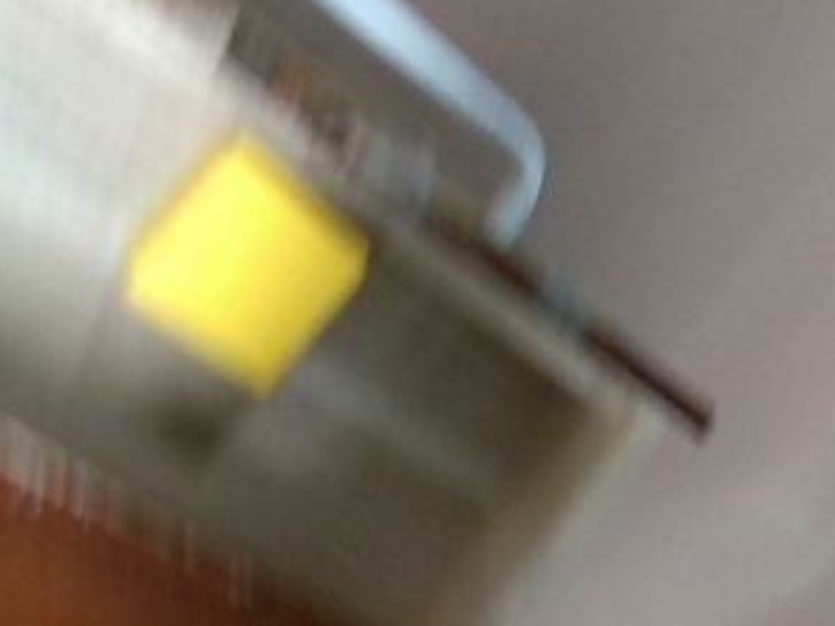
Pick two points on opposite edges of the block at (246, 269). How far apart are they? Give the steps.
Real size ≈ 5.6 cm
Edges: (167, 200), (319, 332)
Size in pixels = √((319 - 167)² + (332 - 200)²) = 201 px
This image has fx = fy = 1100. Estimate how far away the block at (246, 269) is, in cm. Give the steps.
Distance from the camera = focal length × real size / size in pixels = 1100 × 5.6 / 201 = 30.6 cm
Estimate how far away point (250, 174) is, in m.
0.30
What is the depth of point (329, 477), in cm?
37.1
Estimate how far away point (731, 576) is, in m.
0.62
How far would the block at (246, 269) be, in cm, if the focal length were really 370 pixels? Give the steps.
Distance from the camera = focal length × real size / size in pixels = 370 × 5.6 / 201 = 10.3 cm
